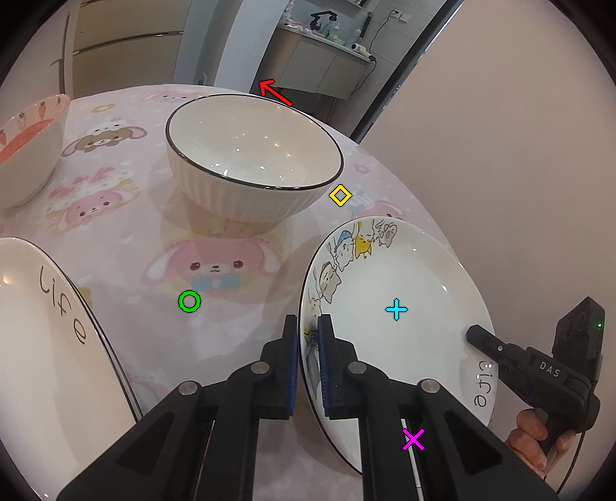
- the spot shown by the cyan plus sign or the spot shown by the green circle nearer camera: The spot shown by the green circle.
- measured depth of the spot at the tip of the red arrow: 141.8 centimetres.
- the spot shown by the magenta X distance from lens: 5.4 centimetres.
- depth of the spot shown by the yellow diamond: 23.1 centimetres.
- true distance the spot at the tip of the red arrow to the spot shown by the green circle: 190.8 centimetres.
